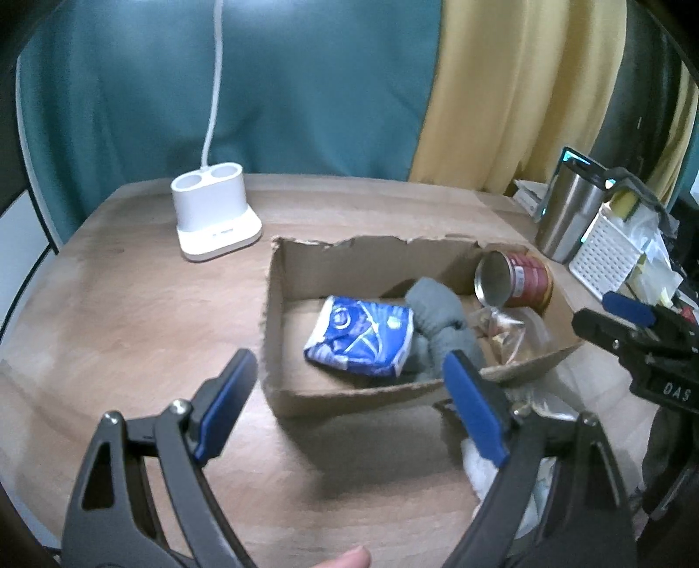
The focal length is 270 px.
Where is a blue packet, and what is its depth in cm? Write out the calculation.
Position in the image: (365, 338)
Edges: (314, 328), (410, 345)
Span in pixels = √((410 - 314)² + (345 - 328)²) = 97 px
Actual span ≈ 7.2 cm
Depth = focal length × actual span / span in pixels = 270 × 7.2 / 97 = 20.0 cm
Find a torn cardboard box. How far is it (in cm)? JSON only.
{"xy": [360, 267], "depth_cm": 22.6}
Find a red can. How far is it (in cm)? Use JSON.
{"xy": [508, 278], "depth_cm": 19.8}
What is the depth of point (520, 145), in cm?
42.3
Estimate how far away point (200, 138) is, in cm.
36.2
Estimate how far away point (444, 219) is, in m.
0.39
